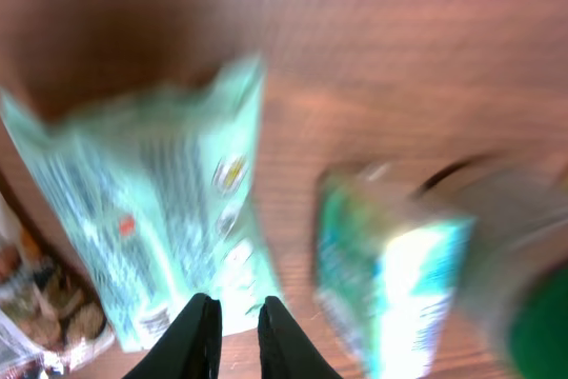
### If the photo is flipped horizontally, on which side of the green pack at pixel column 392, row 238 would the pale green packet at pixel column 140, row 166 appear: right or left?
Right.

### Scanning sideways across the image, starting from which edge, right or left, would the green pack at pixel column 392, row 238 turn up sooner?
Right.

